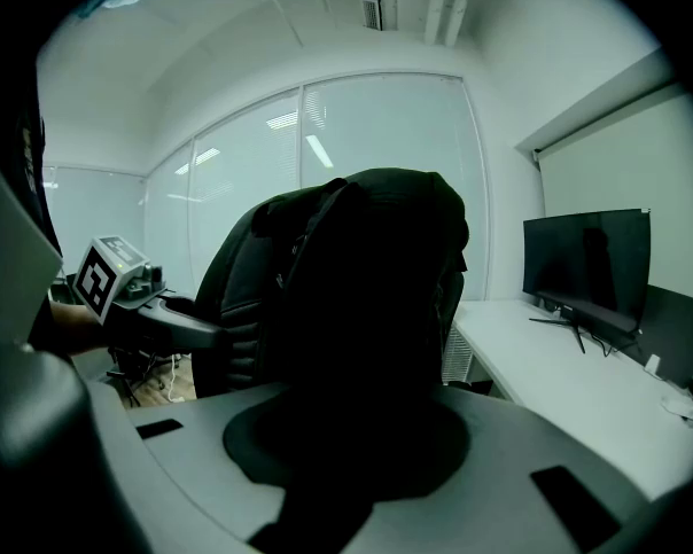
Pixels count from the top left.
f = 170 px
Okay, point (197, 255) versus point (263, 197): which one's closer to the camera? Answer: The closer one is point (263, 197).
In terms of distance to the camera, which is greater: point (465, 184) or point (220, 212)? Answer: Point (220, 212) is farther.
What depth would a depth sensor at the camera report for point (287, 168) in inches? Answer: That's 41.1 inches.
Calculate the distance from point (465, 184) to point (197, 255). Give it in inches. Answer: Close to 85.2 inches.
Camera-to-point (296, 174) range in inches? Answer: Looks like 41.1 inches.
